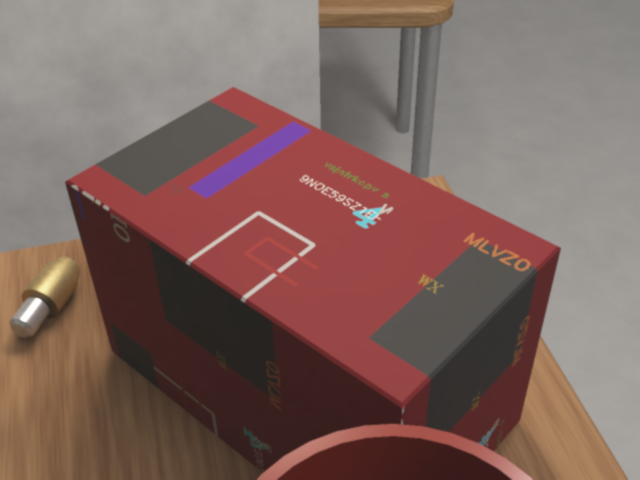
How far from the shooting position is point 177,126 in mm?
274

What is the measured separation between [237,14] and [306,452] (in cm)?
48.3

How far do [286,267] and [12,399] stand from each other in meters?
0.129

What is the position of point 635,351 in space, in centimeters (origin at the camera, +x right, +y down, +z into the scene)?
(46.9, 16.6, 124.4)

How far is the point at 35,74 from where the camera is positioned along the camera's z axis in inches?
23.38

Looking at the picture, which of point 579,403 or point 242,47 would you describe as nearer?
point 579,403

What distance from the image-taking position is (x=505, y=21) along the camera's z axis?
2.019 meters

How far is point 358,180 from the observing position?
0.822ft

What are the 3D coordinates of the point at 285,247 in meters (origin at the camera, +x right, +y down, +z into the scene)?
(-0.009, 0.002, 0.229)

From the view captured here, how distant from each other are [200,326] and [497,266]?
86mm

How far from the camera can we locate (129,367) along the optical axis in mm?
301

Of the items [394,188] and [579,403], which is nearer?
[394,188]

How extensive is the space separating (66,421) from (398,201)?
0.137 m

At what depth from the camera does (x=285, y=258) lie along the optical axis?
22.6cm

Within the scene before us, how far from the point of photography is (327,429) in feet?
0.722

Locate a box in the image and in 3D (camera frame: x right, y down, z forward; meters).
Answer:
[307, 283], at (-0.003, 0.011, 0.218)

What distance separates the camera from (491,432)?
25.9 centimetres
